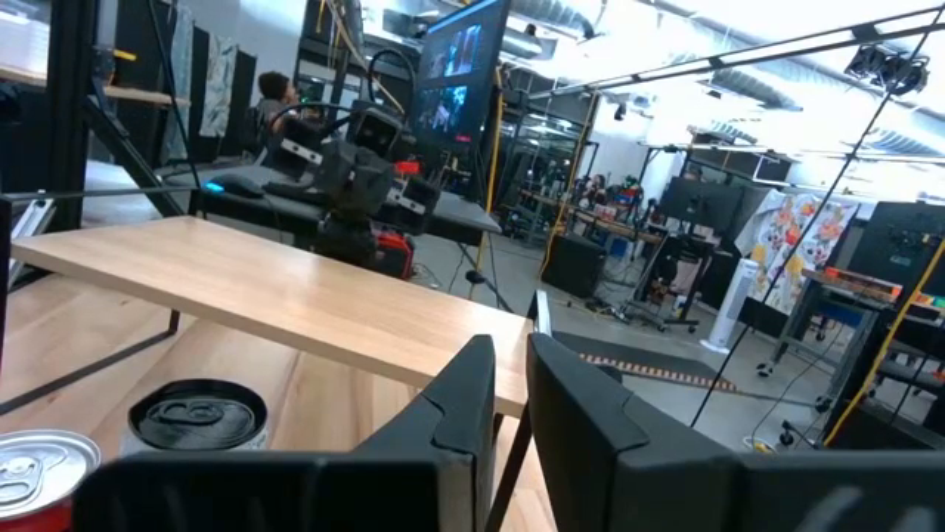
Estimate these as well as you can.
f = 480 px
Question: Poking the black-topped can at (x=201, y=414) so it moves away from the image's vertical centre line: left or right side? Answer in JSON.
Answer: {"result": "right"}

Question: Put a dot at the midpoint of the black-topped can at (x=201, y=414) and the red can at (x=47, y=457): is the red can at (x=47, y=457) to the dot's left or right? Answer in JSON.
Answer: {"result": "left"}

